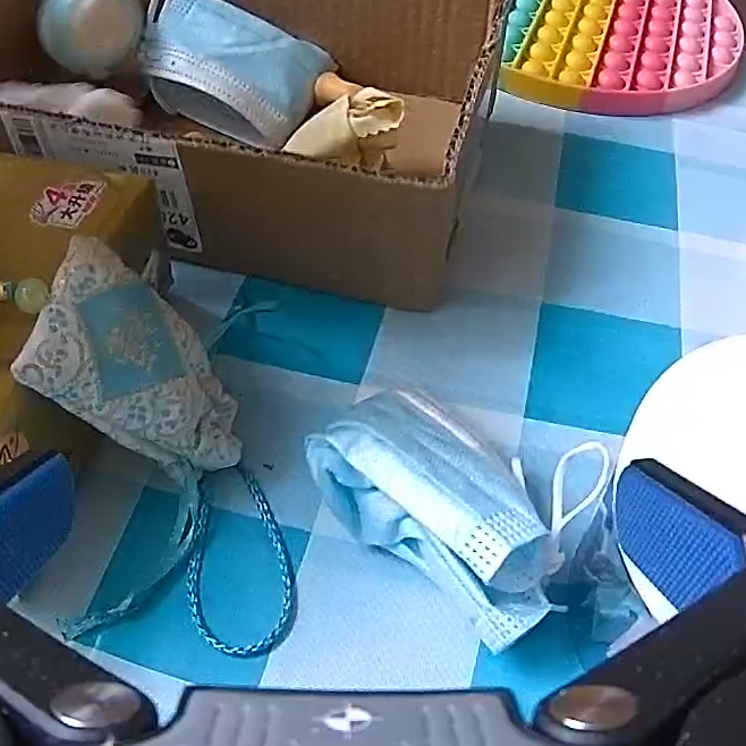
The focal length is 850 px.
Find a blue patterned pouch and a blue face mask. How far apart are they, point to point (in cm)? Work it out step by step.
Blue patterned pouch: pixel (123, 367), depth ≈ 22.3 cm
Blue face mask: pixel (230, 61), depth ≈ 36.5 cm
Difference in the image plane ≈ 11.8 cm
Depth difference = 36.5 - 22.3 = 14.2 cm
Distance = sqrt(difference in the image plane^2 + depth difference^2) = sqrt(11.8^2 + 14.2^2) = 18.5 cm
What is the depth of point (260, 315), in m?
0.307
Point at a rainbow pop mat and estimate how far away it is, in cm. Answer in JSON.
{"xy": [587, 22], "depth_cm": 44.1}
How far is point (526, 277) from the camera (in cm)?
32.2
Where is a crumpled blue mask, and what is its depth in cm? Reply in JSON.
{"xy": [434, 503], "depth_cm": 21.2}
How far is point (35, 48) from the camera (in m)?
0.384
